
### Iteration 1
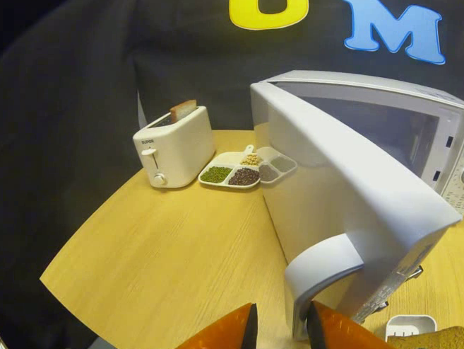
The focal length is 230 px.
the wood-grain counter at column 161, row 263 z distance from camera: 353 mm
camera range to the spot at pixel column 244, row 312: 115 mm
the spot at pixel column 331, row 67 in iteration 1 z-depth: 634 mm

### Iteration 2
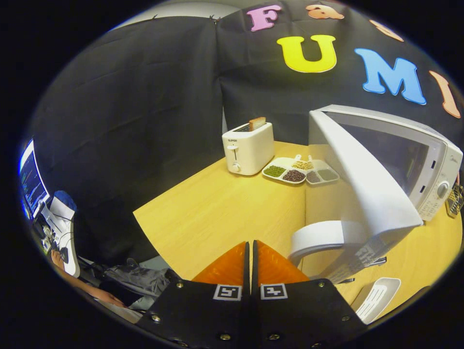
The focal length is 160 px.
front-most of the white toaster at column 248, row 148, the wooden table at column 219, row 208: the wooden table
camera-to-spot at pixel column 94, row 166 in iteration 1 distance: 803 mm
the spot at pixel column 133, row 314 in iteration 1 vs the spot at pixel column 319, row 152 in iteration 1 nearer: the spot at pixel column 319, row 152 in iteration 1
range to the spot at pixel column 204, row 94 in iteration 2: 839 mm
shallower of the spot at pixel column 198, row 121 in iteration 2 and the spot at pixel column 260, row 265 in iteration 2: the spot at pixel column 260, row 265 in iteration 2
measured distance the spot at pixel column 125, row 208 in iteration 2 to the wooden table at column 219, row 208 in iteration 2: 659 mm
